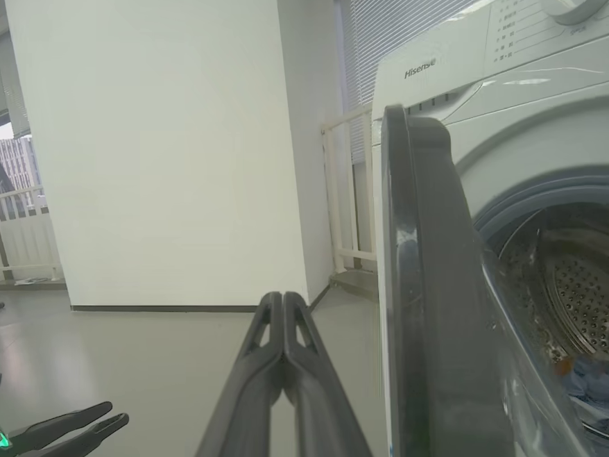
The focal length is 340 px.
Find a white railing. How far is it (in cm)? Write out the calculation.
Location: (348, 166)
Endpoints: (346, 114), (351, 267)
Size in pixels = √((351 − 346)² + (267 − 114)²) = 153 px
Real size ≈ 92.0 cm
Distance = focal length × real size ÷ size in pixels = 340 × 92.0 ÷ 153 = 204.4 cm
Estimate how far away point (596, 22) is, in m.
0.27
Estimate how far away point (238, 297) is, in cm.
213.5
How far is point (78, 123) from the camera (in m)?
2.12
